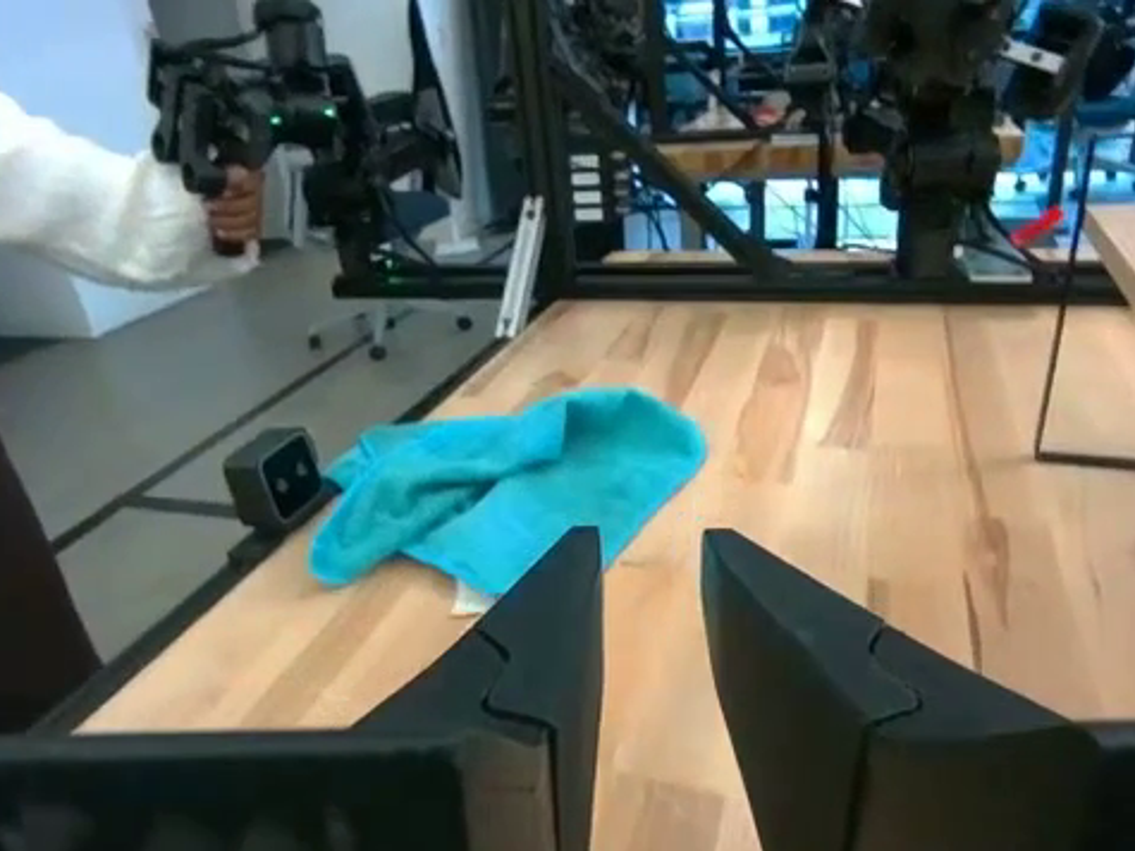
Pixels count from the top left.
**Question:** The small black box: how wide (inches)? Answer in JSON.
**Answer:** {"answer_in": 2.0}

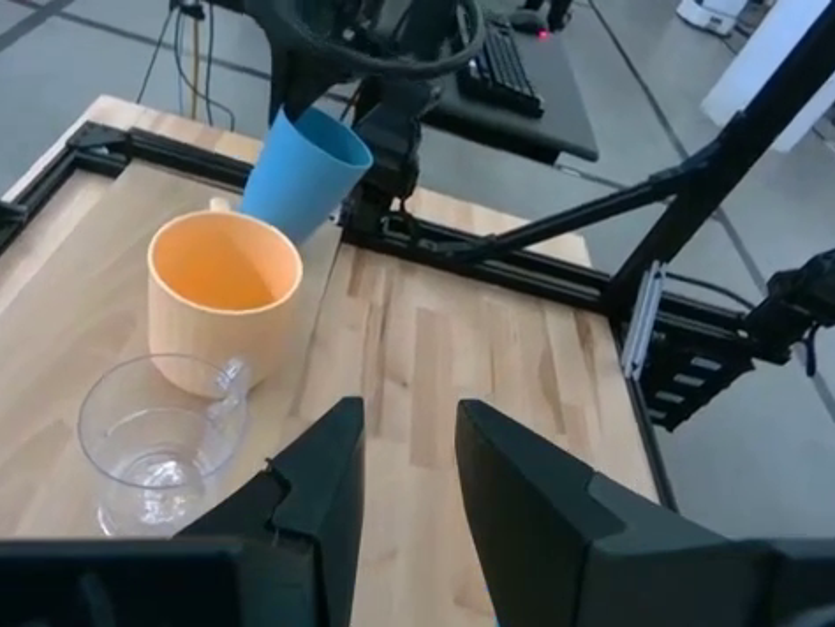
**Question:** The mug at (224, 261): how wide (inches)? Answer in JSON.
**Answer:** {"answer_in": 3.3}

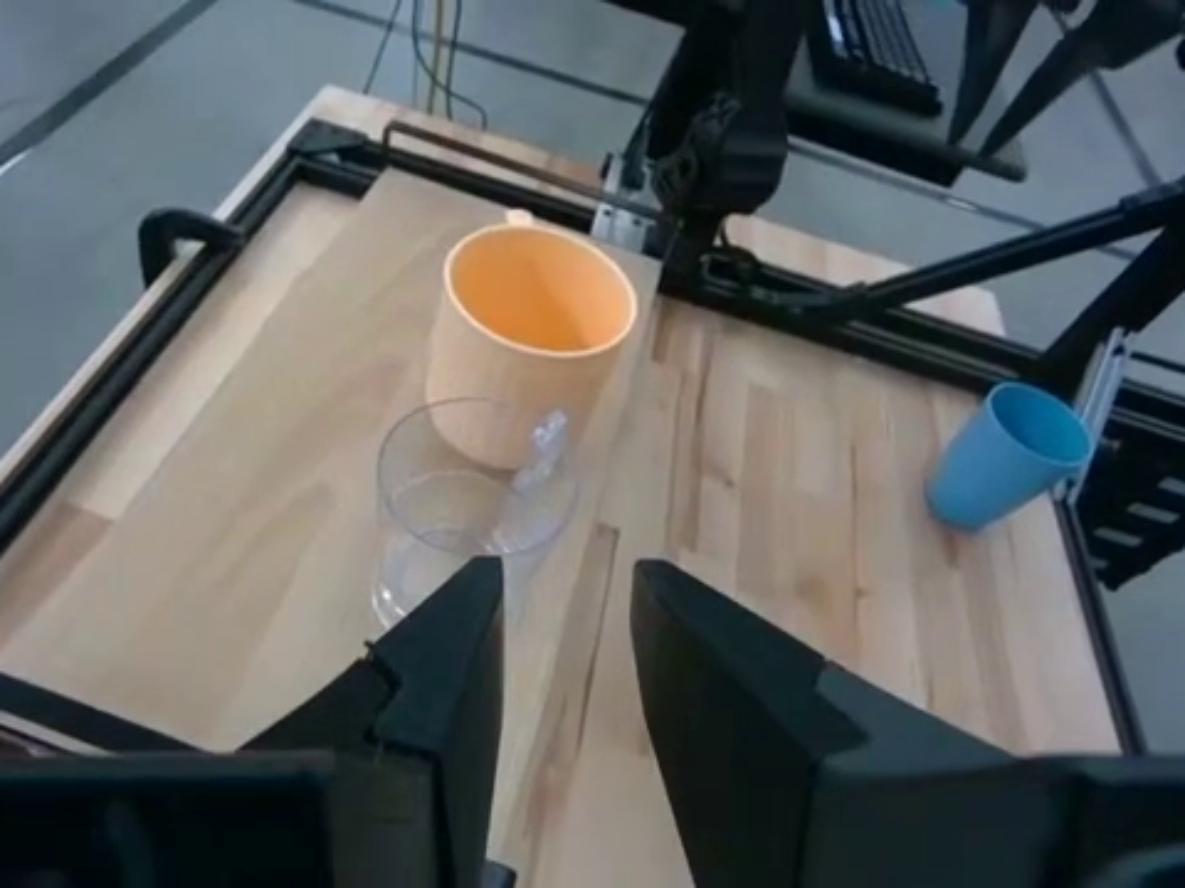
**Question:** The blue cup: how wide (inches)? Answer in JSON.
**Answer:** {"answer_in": 2.9}

